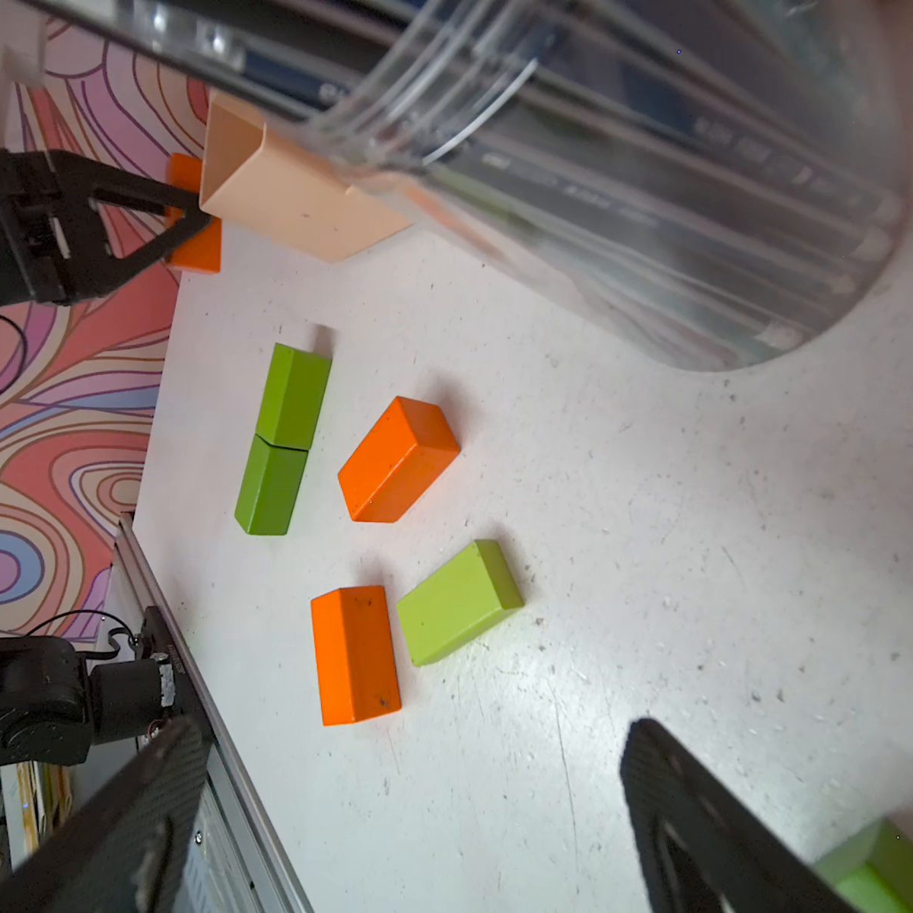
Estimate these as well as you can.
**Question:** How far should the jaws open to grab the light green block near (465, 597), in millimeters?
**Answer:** approximately 32 millimeters

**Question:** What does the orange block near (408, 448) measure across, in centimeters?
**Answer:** approximately 3.8 centimeters

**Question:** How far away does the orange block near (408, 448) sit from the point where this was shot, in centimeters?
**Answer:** approximately 23.6 centimeters

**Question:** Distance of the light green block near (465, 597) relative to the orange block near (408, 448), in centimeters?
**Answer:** approximately 6.7 centimeters

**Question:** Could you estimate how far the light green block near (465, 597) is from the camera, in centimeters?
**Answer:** approximately 22.0 centimeters

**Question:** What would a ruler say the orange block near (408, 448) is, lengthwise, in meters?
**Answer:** approximately 0.067 meters

